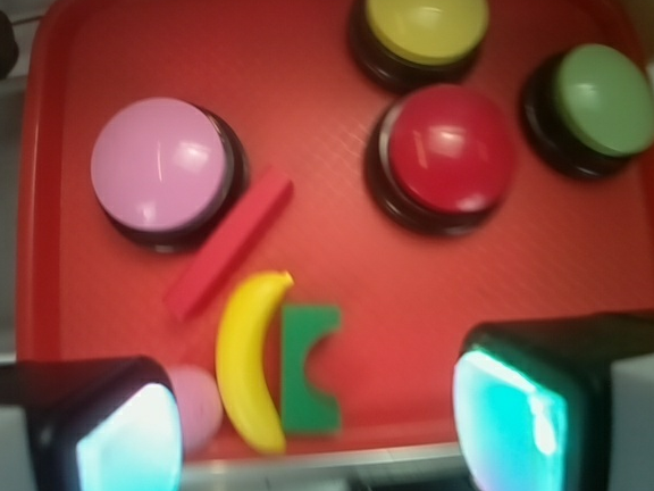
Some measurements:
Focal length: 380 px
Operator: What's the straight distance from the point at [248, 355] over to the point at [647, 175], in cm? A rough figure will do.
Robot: 28 centimeters
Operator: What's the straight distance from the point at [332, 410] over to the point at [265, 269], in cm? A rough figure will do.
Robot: 8 centimeters
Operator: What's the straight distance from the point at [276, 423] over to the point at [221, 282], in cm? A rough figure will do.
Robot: 8 centimeters
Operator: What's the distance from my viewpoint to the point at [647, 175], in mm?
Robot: 237 millimeters
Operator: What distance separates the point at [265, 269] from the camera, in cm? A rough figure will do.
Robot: 22 centimeters
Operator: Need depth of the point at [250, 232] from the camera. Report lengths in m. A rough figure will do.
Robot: 0.19 meters
